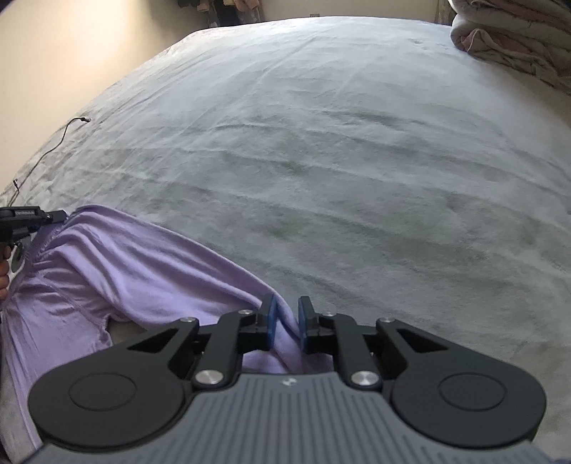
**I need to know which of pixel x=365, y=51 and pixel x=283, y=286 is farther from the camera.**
Pixel x=365, y=51

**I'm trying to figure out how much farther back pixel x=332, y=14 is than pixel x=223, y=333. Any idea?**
61.0 inches

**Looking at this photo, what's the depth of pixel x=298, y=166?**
10.7 inches

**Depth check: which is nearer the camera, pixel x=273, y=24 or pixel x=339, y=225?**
Pixel x=339, y=225

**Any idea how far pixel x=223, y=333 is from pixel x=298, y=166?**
8.6 inches

